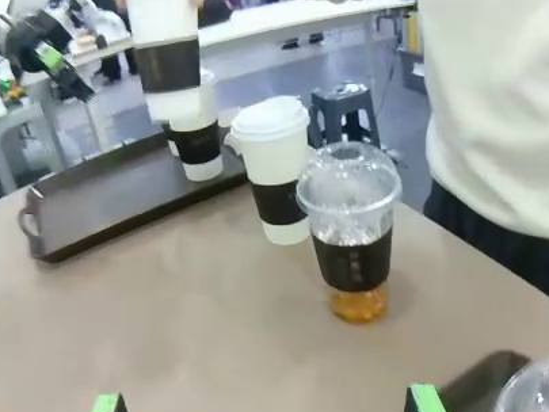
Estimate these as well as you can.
Please compute the straight-line distance between point 35,370 and point 445,392. (Unit: centimeters) Answer: 43.2
If I'm looking through this camera, how far away is point 340,401 in centimeters? Answer: 40.0
For this image, determine the depth of point 430,77. (Unit: centimeters) Answer: 60.7
